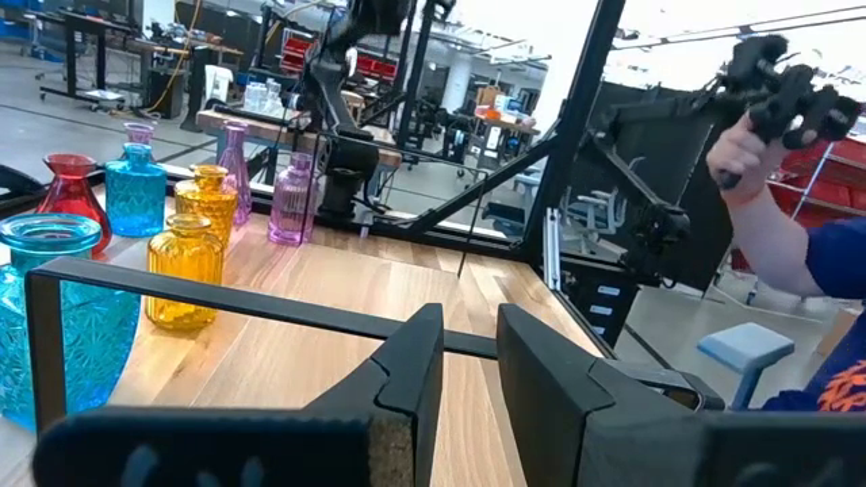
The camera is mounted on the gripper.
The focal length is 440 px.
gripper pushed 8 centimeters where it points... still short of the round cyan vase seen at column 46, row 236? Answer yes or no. Yes
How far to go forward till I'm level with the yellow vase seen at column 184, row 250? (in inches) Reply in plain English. For the fingertips to be even with the yellow vase seen at column 184, row 250, the arm must advance 10.0 inches.
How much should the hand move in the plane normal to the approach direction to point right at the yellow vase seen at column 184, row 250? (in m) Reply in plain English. Aligning the claw with the yellow vase seen at column 184, row 250 in the gripper's own frame takes 0.227 meters left and 0.076 meters down.
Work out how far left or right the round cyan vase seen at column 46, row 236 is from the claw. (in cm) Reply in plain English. Lining my fingers up with the round cyan vase seen at column 46, row 236 takes a sideways move of 23.6 centimeters left.
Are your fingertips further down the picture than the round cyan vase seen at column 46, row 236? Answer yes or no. Yes.
